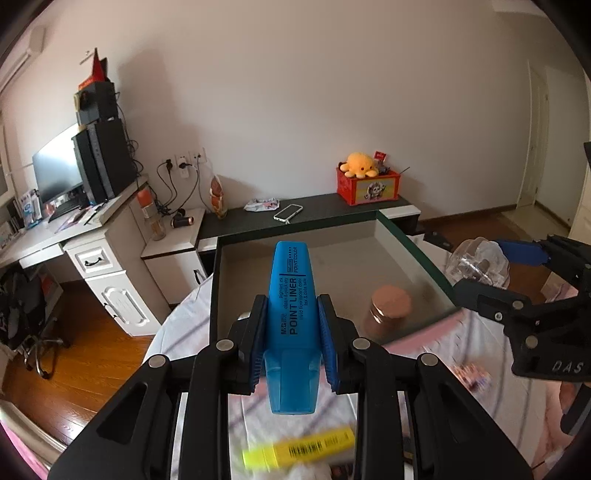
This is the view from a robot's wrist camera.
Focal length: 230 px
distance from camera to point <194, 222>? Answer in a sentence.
Seen from the camera, point <194, 222> lies at a depth of 110.0 centimeters.
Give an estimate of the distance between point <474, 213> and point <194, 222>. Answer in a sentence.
The 3D distance between point <474, 213> and point <194, 222> comes to 245.7 centimeters.
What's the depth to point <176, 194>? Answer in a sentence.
From the lens, point <176, 194> is about 114.6 centimeters away.
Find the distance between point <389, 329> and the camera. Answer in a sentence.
Looking through the camera, point <389, 329> is about 20.5 centimeters away.
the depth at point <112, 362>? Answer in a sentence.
Looking through the camera, point <112, 362> is about 84.5 centimeters away.
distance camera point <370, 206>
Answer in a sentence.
Point <370, 206> lies at roughly 115.8 centimeters from the camera.
